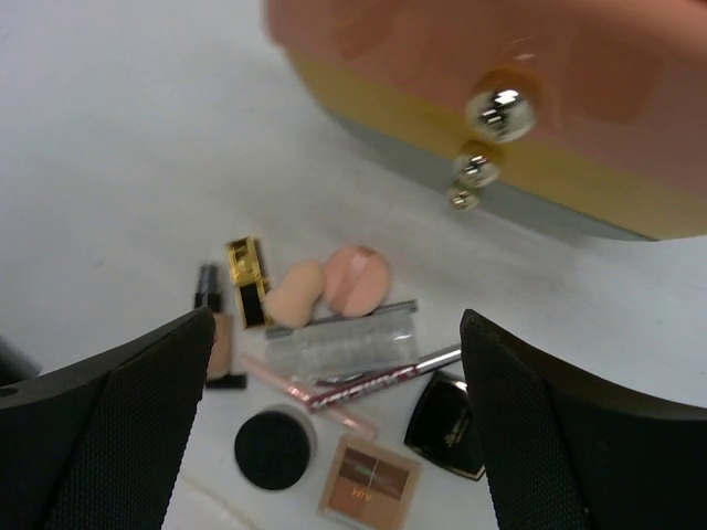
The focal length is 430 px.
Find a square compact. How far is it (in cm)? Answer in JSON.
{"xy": [444, 422], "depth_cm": 32.5}
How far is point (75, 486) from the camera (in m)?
0.076
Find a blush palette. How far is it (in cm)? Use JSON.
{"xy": [370, 481], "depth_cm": 34.6}
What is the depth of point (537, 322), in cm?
33.1
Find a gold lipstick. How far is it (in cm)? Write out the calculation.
Location: (248, 276)
Edge pixels: (239, 238), (260, 326)
Size in the image = √((260 − 239)² + (326 − 238)²) = 90 px
Real size ≈ 7.5 cm
Distance from the camera = focal length × real size ÷ size in the image = 430 × 7.5 ÷ 90 = 35.8 cm
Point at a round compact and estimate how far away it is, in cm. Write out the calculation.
Location: (273, 449)
Edge pixels: (252, 483), (297, 410)
Size in the image = √((297 − 252)² + (483 − 410)²) = 86 px
Real size ≈ 6.6 cm
Distance from the camera = focal length × real size ÷ size in the image = 430 × 6.6 ÷ 86 = 33.0 cm
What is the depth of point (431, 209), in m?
0.350
